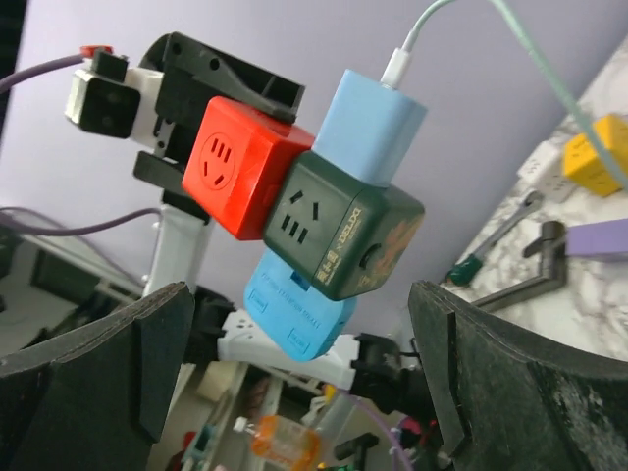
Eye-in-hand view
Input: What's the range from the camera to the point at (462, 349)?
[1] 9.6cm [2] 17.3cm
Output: 1
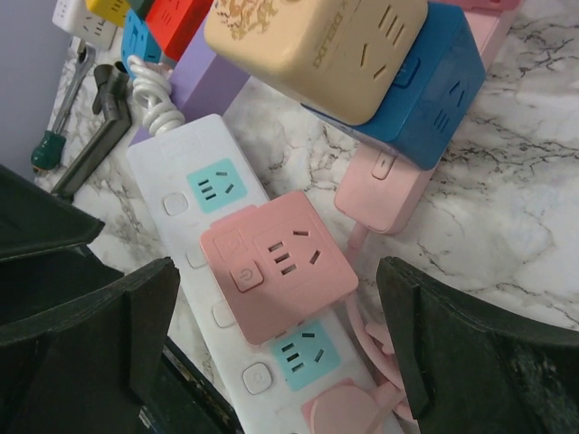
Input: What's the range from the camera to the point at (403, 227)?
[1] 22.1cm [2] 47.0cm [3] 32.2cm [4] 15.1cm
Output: 1
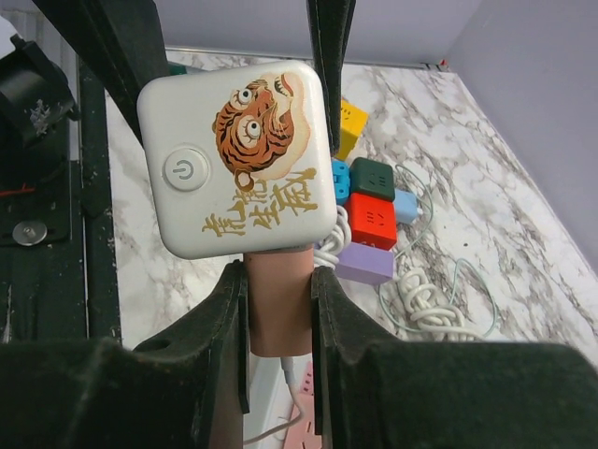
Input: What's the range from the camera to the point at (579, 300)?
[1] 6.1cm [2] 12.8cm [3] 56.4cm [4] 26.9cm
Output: 3
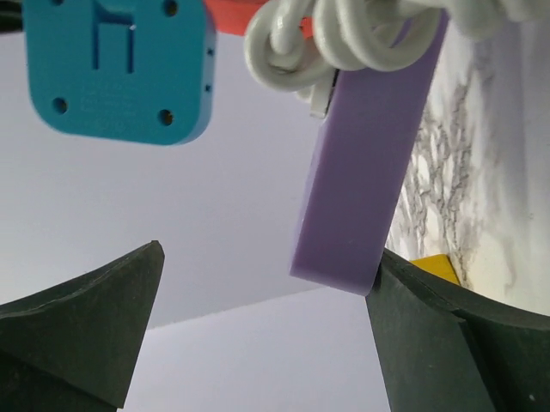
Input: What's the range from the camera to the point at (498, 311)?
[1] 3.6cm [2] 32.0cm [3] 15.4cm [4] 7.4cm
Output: 4
